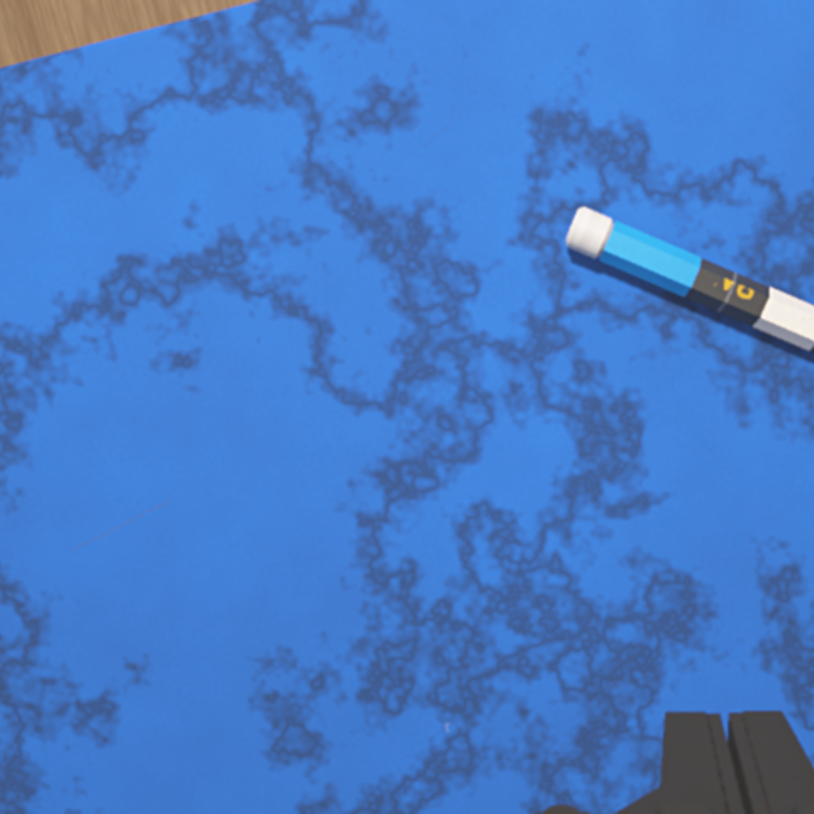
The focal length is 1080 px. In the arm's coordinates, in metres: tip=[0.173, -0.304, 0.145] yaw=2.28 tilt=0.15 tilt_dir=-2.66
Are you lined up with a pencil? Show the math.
Pencil: at (733, 294)
Going straight down, the gripper lands at: (640, 546)
Error right in the image ≈ 0.021 m
Error up in the image ≈ 0.063 m
Image right, in the arm's axes = (cos(yaw), sin(yaw)) = (cos(2.28), sin(2.28)) = (-0.651, 0.759)
Image up, in the arm's axes = (-sin(yaw), cos(yaw)) = (-0.759, -0.651)
Move = error right × image right + error up × image up = 0.021 × (-0.651, 0.759) + 0.063 × (-0.759, -0.651) = (-0.061, -0.025) m
New position = tip + move = (0.173, -0.304) + (-0.061, -0.025) = (0.112, -0.329) m
Distance to move = √((-0.061)² + (-0.025)²) = 0.066 m
Lined up (within 0.02 m)? 0.066 ≥ 0.02, so no
